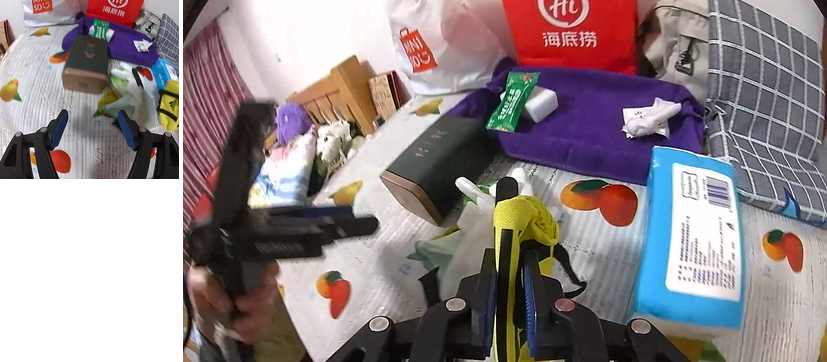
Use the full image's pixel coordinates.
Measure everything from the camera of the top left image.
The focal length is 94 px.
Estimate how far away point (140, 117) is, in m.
0.17
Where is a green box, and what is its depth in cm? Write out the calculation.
Position in the image: (88, 60)
Edge pixels: (66, 60), (107, 67)
Size in pixels = sqrt((107 - 66)**2 + (67 - 60)**2) = 42 px
True size ~ 7.3 cm
Distance from the camera = focal length * true size / size in pixels = 94 * 7.3 / 42 = 16.3 cm
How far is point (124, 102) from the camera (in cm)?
17.6
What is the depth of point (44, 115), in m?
0.16
